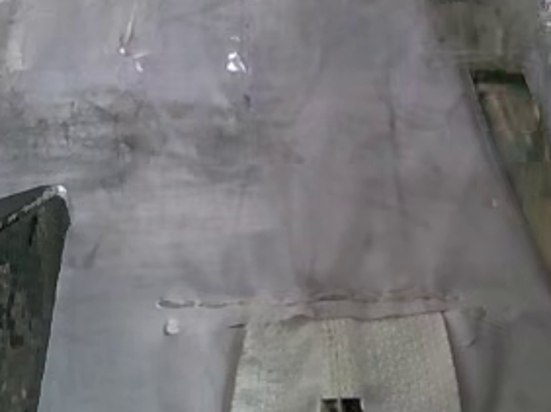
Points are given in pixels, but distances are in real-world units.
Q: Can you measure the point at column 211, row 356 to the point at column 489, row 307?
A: They're about 3.5 centimeters apart.
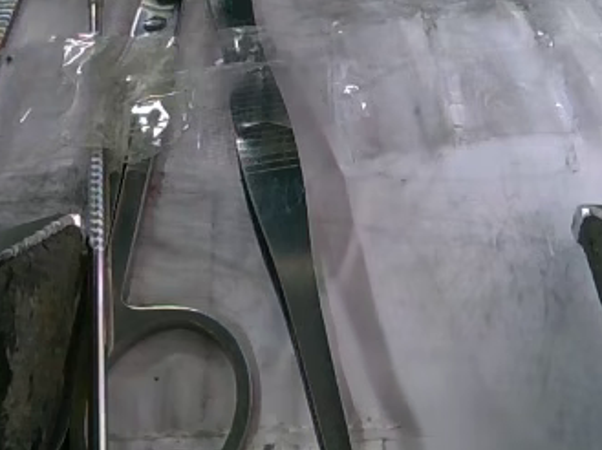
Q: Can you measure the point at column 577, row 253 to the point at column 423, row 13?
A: They're about 5.7 centimeters apart.
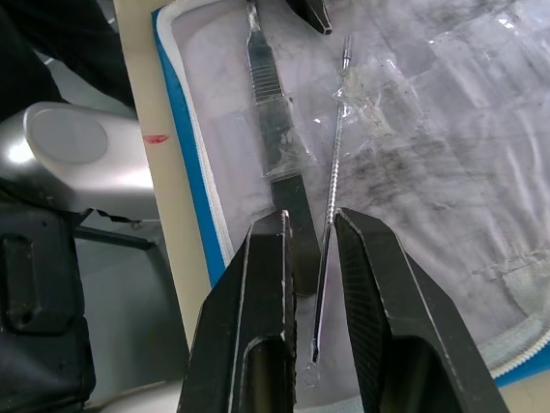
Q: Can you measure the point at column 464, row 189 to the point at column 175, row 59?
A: They're about 11.4 centimeters apart.
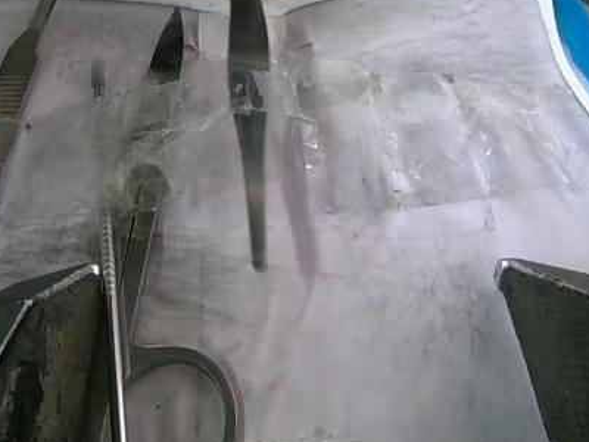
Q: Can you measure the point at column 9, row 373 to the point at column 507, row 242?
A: They're about 8.4 centimeters apart.
